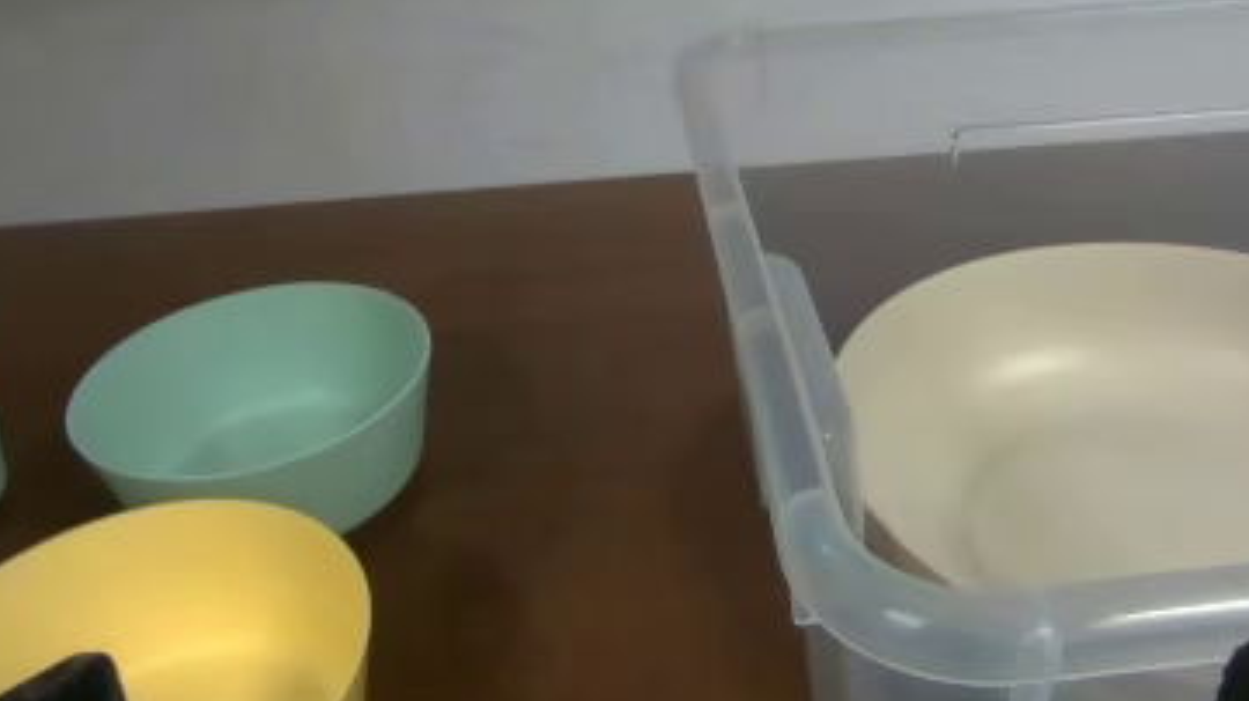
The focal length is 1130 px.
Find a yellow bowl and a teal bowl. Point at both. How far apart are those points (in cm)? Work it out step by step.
Yellow bowl: at (209, 588), depth ≈ 31.7 cm
Teal bowl: at (255, 400), depth ≈ 42.4 cm
Gap across the image ≈ 5.3 cm
Depth gap = 42.4 - 31.7 = 10.7 cm
Distance = √(gap across the image² + depth gap²) = √(5.3² + 10.7²) = 11.9 cm
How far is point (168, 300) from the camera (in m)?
0.526
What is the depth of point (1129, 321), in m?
0.384
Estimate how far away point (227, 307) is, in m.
0.417
